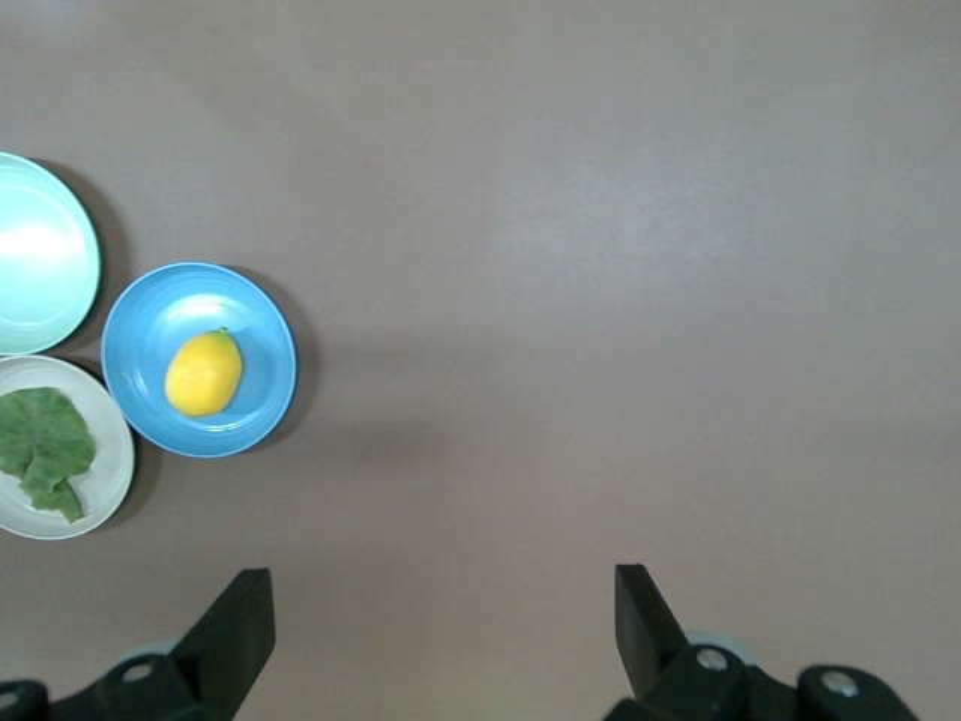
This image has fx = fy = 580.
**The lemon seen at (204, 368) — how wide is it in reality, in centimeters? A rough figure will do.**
7

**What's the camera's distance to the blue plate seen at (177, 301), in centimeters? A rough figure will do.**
60

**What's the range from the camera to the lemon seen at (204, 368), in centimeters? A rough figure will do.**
55

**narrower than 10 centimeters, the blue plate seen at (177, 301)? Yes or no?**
no

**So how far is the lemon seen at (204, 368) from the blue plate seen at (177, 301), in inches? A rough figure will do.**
4

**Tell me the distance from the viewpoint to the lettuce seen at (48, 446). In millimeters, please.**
611

